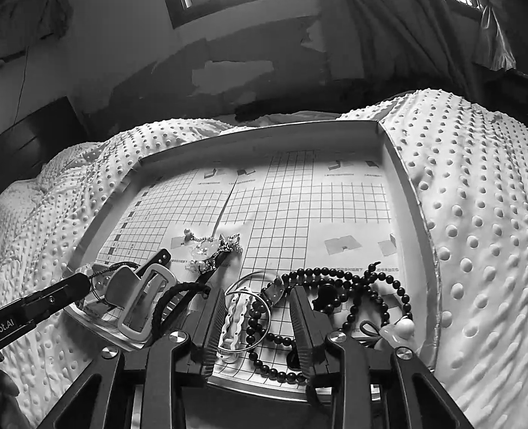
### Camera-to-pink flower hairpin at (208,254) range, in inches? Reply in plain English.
That's 6.7 inches.

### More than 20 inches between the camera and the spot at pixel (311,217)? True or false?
false

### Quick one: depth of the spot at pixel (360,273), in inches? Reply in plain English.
That's 5.7 inches.

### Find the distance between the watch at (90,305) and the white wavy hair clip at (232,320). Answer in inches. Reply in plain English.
Looks like 5.5 inches.

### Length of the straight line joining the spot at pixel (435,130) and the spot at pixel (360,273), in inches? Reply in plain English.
About 8.9 inches apart.

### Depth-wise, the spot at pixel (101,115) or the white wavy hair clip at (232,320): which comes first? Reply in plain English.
The white wavy hair clip at (232,320) is closest.

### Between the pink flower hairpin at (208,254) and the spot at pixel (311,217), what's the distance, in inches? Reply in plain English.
That's roughly 3.5 inches.

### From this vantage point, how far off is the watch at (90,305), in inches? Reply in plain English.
6.1 inches from the camera.

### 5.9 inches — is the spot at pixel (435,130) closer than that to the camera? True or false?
false

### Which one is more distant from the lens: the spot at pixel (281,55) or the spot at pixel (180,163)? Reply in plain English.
The spot at pixel (281,55) is further.

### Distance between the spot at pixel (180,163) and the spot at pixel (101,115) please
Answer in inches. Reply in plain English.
That's roughly 50.9 inches.

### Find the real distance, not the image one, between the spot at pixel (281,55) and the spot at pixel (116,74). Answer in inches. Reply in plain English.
Roughly 34.6 inches.

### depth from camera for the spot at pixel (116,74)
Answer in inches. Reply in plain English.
Depth: 35.3 inches.

